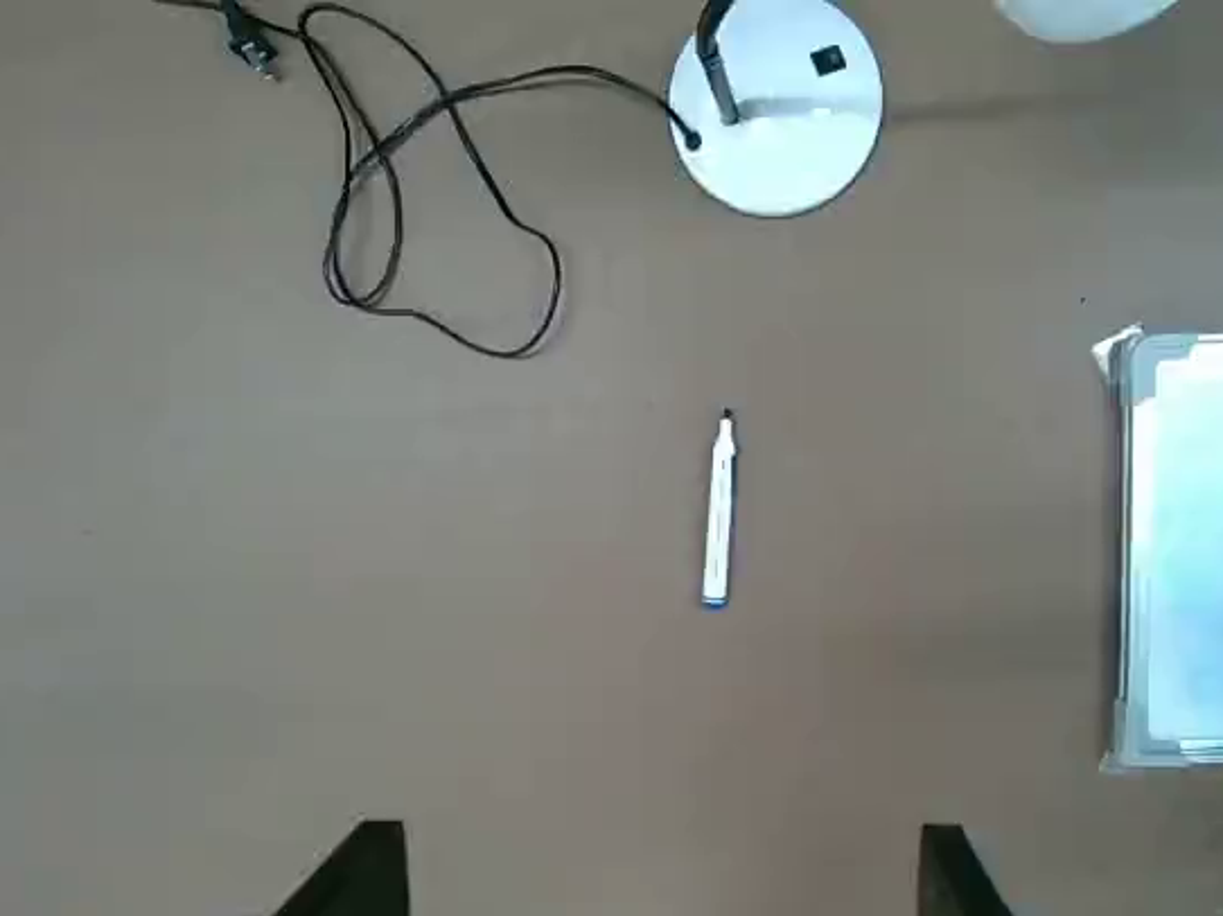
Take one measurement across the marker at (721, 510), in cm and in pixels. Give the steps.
True span ≈ 13.7 cm
Edge pixels: (713, 610), (729, 412)
Apparent span = √((729 − 713)² + (610 − 412)²) = 199 px
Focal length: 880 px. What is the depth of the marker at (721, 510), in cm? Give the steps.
Depth = focal length × true span / apparent span = 880 × 13.7 / 199 = 60.6 cm
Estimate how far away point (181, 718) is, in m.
0.645
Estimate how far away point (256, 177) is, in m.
0.598
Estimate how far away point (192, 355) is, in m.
0.614
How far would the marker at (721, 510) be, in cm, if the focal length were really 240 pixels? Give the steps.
Depth = focal length × true span / apparent span = 240 × 13.7 / 199 = 16.5 cm
